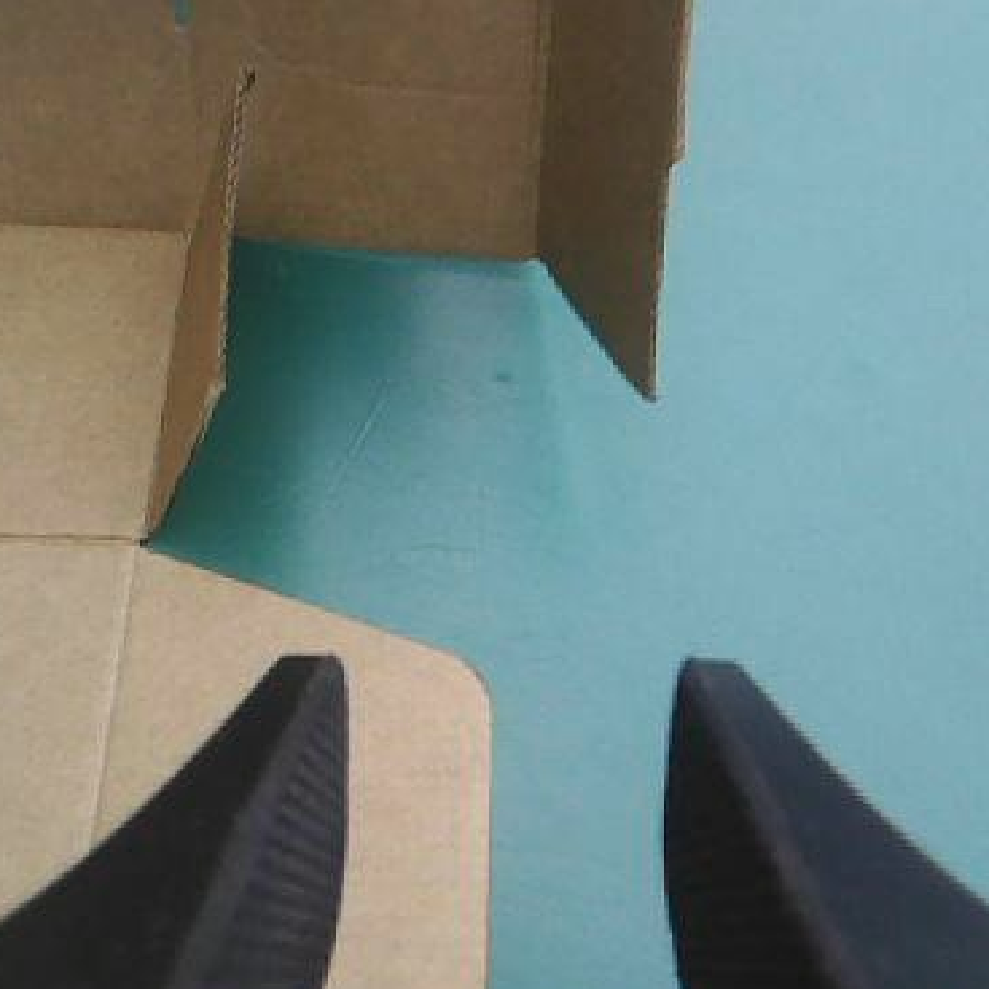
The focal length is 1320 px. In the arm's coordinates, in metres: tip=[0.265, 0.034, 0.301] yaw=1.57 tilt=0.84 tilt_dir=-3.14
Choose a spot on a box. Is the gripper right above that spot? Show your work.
Box: pixel (4, 331)
Spot straight below the gripper: (497, 961)
Offset right in the picture ~ -0.145 m
Offset up in the picture ~ 0.166 m
Picture right, in the arm's axes = (cos(yaw), sin(yaw)) = (cos(1.57), sin(1.57)) = (0.001, 1.000)
Picture up, in the arm's axes = (-sin(yaw), cos(yaw)) = (-1.000, 0.001)
Move = offset right * picture right + offset up * picture up = -0.145 * (0.001, 1.000) + 0.166 * (-1.000, 0.001) = (-0.166, -0.145) m
New position = tip + move = (0.265, 0.034) + (-0.166, -0.145) = (0.099, -0.111) m
Distance to move = sqrt((-0.166)**2 + (-0.145)**2) = 0.220 m
Lined up (within 0.02 m)? 0.220 >= 0.02, so no
